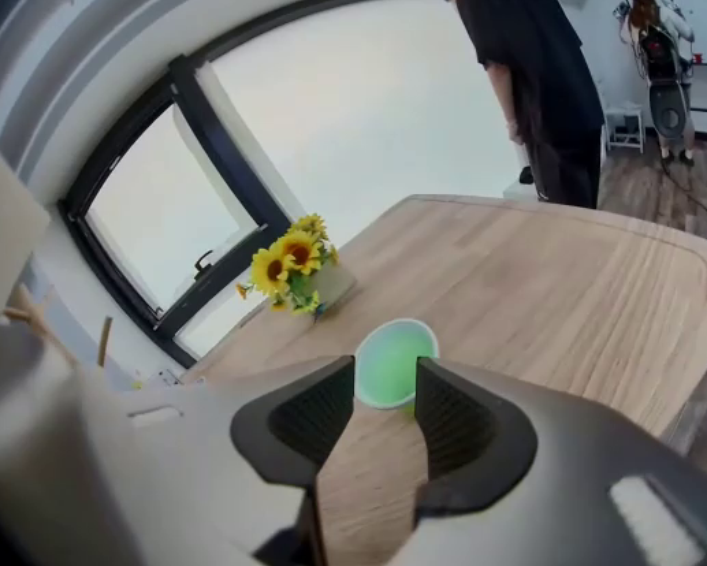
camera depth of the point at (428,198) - 21.7 inches.
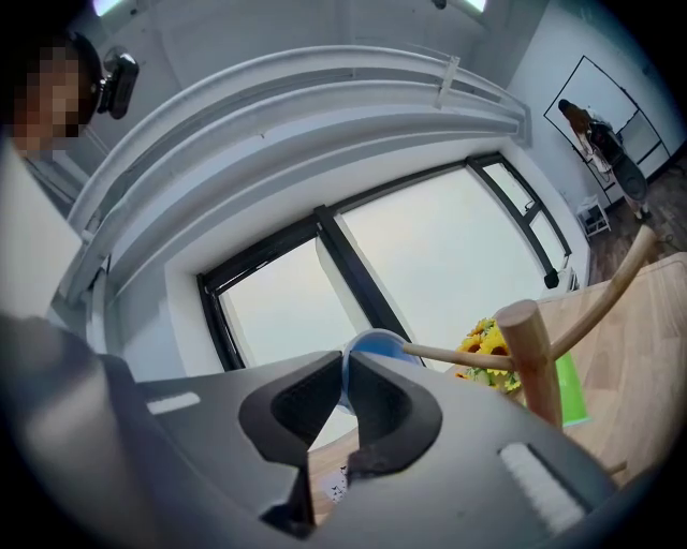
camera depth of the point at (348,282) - 34.9 inches.
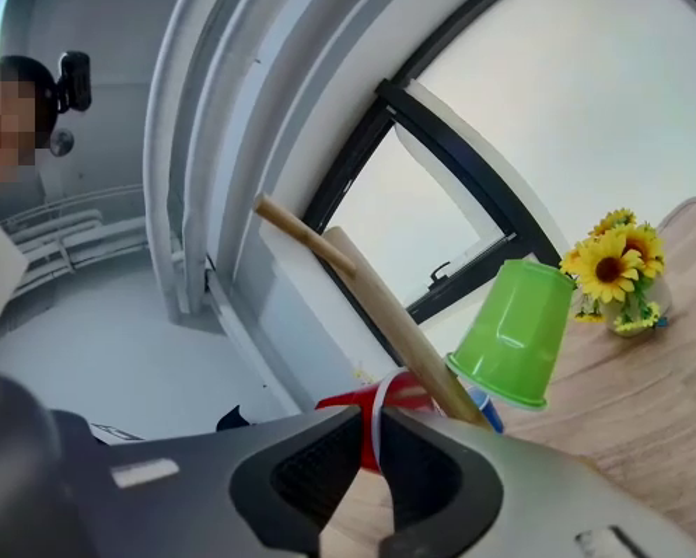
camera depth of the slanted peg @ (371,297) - 5.0 inches.
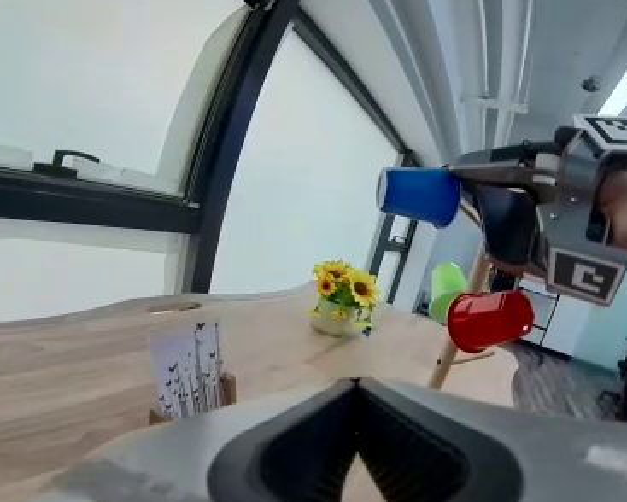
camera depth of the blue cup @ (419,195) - 9.8 inches.
